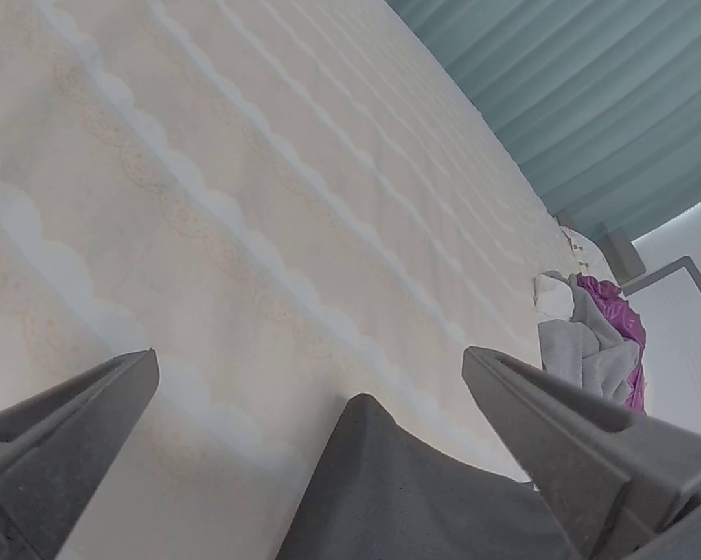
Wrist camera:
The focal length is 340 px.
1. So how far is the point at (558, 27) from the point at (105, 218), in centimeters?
about 159.1 cm
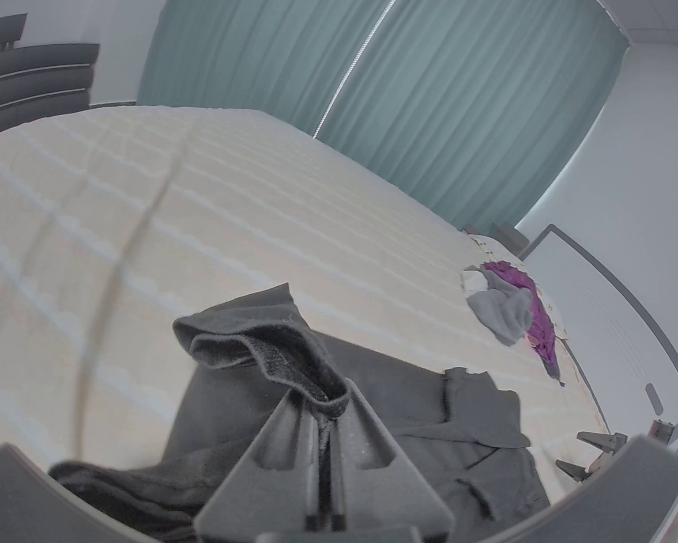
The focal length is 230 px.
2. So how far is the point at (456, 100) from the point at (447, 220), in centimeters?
about 85.5 cm
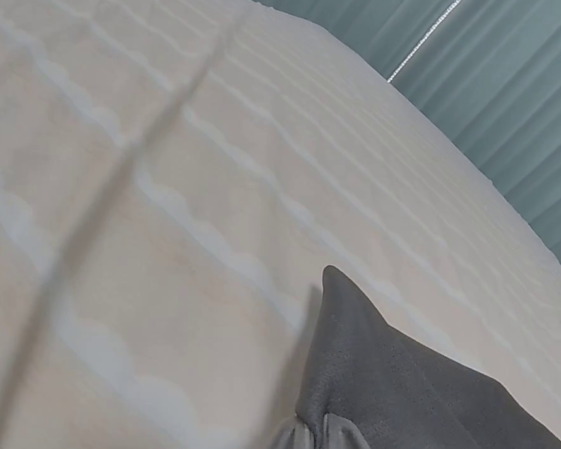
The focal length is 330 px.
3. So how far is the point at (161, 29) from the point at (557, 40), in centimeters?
about 157.1 cm
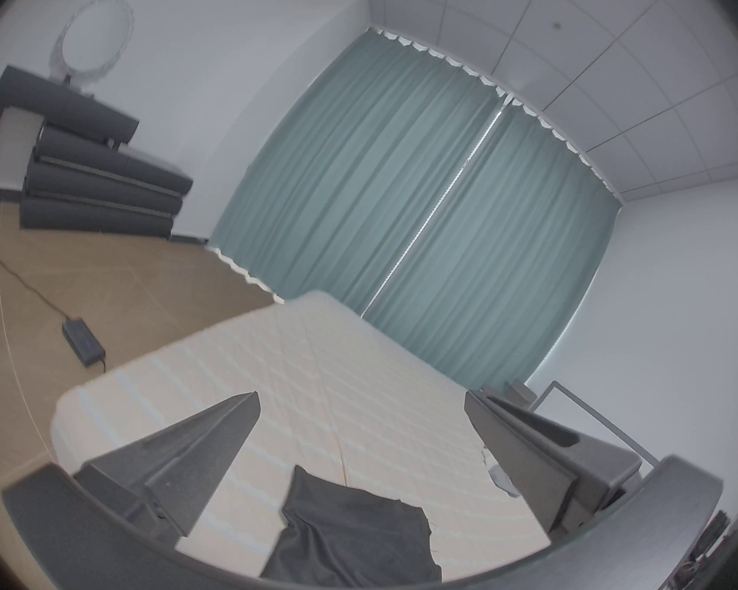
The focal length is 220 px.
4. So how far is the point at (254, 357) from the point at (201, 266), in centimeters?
about 149.1 cm
